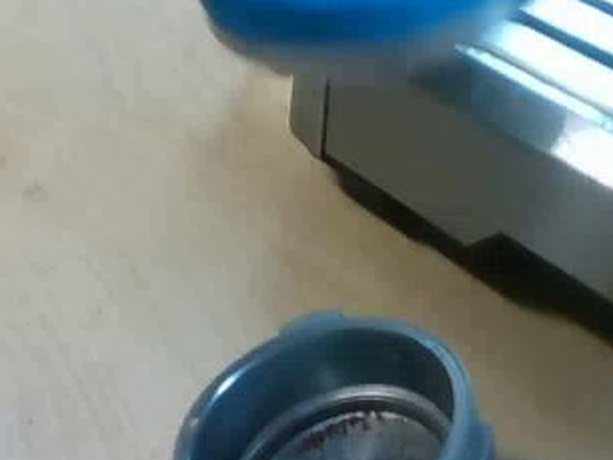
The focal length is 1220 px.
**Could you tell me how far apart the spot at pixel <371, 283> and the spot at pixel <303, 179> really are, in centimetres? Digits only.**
4.9

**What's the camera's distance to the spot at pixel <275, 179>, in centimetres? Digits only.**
35.4

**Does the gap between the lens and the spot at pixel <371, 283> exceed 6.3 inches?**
yes

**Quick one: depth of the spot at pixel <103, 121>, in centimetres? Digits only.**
38.9

